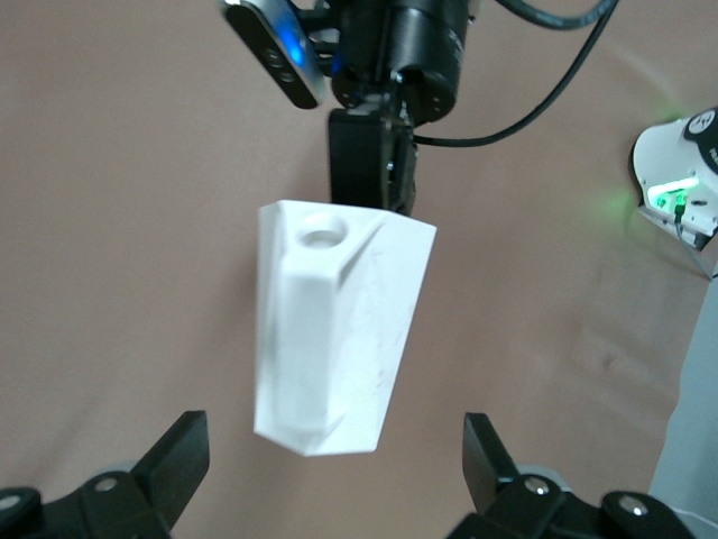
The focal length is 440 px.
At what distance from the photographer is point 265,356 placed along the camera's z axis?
0.653ft

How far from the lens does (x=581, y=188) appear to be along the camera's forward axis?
739mm

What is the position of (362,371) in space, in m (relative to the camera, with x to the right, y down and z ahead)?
(0.000, 0.045, 0.201)

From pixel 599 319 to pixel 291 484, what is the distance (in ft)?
1.81

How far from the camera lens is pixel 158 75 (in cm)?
57.1

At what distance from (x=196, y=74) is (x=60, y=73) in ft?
0.53

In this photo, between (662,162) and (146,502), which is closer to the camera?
(146,502)

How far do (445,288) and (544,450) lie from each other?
0.30m

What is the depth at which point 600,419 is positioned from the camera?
70.8cm

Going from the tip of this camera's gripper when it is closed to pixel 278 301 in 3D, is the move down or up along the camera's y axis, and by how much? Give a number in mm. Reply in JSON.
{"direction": "up", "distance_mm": 50}

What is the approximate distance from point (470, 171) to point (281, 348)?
1.858 feet

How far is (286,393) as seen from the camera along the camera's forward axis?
0.651ft

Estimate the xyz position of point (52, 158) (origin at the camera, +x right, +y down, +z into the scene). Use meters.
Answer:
(-0.381, -0.142, 0.529)

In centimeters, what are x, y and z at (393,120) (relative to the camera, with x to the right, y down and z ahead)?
(1.7, -8.3, 23.6)

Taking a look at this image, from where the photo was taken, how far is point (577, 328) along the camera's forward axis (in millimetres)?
711

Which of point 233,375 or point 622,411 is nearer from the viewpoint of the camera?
point 233,375

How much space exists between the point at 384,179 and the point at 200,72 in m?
0.47

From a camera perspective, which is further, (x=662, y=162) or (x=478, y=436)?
(x=662, y=162)

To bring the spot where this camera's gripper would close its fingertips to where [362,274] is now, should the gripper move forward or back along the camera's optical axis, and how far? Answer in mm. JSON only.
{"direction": "forward", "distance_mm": 28}

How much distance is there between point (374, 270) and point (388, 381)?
0.06 metres

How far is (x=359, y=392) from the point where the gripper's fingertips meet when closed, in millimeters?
40

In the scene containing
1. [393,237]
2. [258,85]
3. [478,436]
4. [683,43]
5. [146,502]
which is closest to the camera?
[146,502]

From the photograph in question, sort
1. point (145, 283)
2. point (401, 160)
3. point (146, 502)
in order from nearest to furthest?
1. point (146, 502)
2. point (401, 160)
3. point (145, 283)

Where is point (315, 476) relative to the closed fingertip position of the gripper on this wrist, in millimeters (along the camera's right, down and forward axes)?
(-52, 208, 415)

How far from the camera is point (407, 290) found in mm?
208

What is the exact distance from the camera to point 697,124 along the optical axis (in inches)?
27.37

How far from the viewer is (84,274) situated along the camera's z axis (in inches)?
20.79
